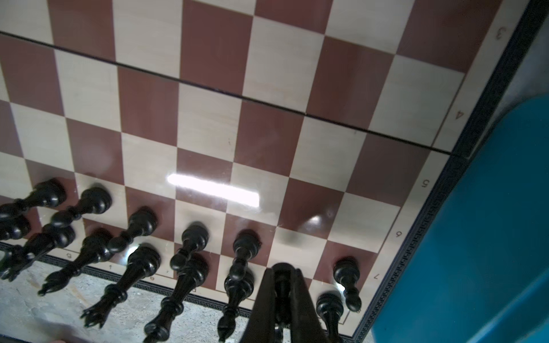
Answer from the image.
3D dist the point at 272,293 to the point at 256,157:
6 cm.
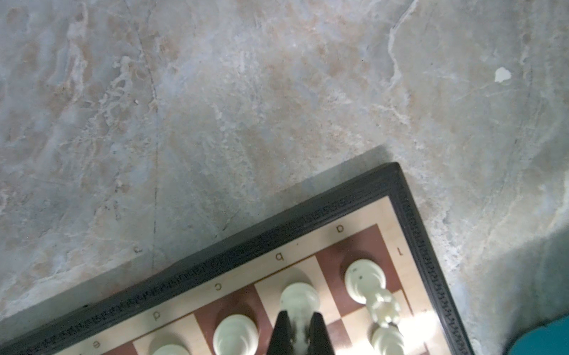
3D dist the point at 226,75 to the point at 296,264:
9 cm.
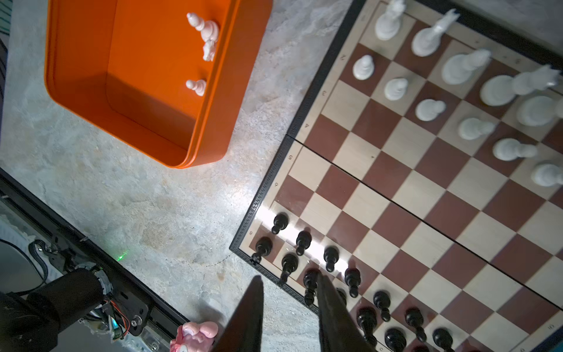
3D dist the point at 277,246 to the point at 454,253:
16 cm.
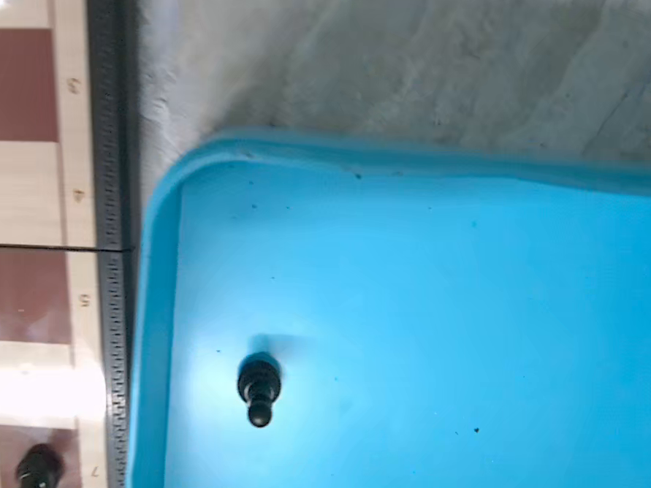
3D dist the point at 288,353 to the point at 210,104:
8 cm.
